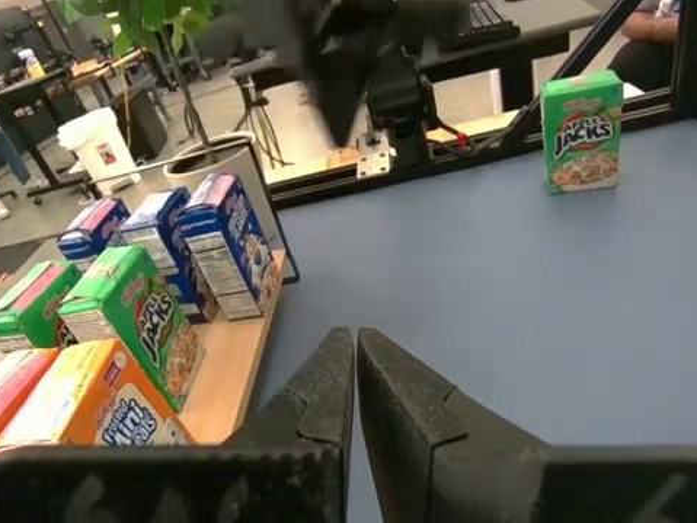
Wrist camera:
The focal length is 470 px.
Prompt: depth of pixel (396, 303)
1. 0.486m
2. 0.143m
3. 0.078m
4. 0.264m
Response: 1

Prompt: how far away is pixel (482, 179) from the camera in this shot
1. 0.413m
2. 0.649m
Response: 2

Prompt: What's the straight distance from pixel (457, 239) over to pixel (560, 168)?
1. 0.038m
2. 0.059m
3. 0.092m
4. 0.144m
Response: 4

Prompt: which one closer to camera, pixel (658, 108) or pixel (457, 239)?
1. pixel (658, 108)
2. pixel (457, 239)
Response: 2

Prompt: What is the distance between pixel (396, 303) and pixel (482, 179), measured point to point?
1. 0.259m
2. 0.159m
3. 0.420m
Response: 1

